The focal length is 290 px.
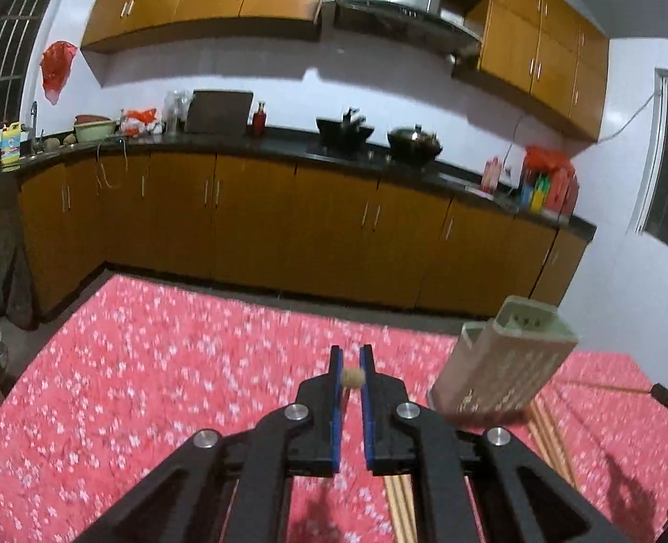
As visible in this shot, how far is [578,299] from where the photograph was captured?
147.4 cm

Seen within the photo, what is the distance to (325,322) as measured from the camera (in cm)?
40.8

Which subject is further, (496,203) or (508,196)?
(508,196)

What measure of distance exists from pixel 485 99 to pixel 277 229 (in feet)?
5.280

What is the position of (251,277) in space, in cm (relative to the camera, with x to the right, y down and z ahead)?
(-42.2, 3.1, 146.3)

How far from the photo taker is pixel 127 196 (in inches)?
47.58

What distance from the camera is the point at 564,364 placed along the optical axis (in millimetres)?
408

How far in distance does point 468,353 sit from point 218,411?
248 millimetres

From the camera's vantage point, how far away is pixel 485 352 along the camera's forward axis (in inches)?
8.87

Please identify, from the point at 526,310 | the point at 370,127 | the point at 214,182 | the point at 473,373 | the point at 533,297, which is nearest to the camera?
the point at 473,373

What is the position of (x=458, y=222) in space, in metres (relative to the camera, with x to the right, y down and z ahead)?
(0.618, -0.250, 1.362)

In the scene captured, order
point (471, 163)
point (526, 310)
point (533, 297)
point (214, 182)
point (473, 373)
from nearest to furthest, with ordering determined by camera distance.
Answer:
point (473, 373) → point (526, 310) → point (214, 182) → point (533, 297) → point (471, 163)

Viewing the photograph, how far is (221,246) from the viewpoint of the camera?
1374mm

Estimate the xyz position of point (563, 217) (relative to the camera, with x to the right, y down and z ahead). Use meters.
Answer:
(1.581, -0.398, 1.556)

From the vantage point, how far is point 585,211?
146.3 cm

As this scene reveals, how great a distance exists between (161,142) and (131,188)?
0.947ft

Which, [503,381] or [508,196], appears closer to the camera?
[503,381]

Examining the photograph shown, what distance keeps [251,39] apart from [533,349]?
6.662ft

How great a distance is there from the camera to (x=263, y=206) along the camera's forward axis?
4.256 ft

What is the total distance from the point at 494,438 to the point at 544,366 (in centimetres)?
26.0

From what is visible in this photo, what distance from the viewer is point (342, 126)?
4.239 feet

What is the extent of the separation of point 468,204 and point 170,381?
142.0 centimetres

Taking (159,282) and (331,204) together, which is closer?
(331,204)
